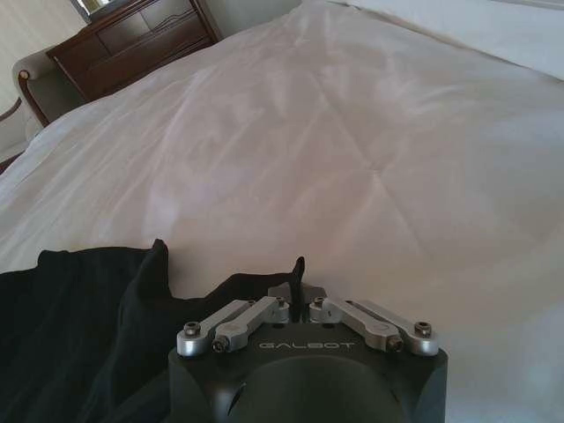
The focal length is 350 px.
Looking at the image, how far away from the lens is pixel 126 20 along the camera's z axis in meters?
2.42

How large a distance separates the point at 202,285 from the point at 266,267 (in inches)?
2.36

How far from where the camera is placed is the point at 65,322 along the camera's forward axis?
32.0 centimetres

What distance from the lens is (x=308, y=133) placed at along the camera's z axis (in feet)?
1.27

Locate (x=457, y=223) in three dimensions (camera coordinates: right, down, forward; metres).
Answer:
(0.114, 0.006, 0.217)

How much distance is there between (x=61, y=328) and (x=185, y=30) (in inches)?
104.17

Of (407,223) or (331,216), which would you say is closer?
(407,223)

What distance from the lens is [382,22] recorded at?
0.55 metres

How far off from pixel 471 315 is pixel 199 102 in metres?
0.56

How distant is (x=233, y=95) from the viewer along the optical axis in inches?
22.25

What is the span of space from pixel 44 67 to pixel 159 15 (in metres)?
0.90

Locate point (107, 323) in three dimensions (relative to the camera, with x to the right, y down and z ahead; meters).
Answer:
(-0.146, 0.094, 0.294)

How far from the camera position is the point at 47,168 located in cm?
74.9

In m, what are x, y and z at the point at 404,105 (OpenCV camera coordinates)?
(0.126, -0.109, 0.343)

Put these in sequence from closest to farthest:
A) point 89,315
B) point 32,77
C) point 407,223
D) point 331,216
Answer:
point 407,223 → point 331,216 → point 89,315 → point 32,77

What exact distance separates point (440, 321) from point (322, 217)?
12.6 cm

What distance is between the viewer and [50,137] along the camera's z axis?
40.84 inches

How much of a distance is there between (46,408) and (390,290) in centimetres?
25.9

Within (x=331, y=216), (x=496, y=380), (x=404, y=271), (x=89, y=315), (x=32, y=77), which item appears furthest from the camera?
(x=32, y=77)

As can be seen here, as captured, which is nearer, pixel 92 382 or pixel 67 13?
pixel 92 382

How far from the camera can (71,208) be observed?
0.51m

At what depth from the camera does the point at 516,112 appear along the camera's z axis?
0.26 m

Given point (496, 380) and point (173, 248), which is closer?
point (496, 380)
